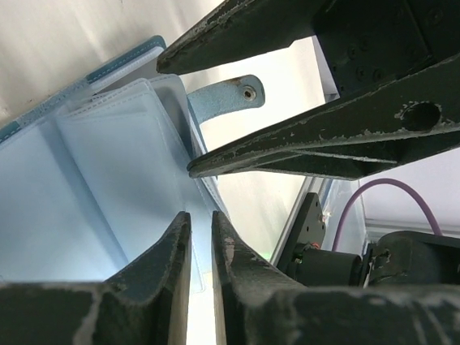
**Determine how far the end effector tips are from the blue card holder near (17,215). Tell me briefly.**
The blue card holder near (17,215) is located 72 mm from the end effector's fingertips.

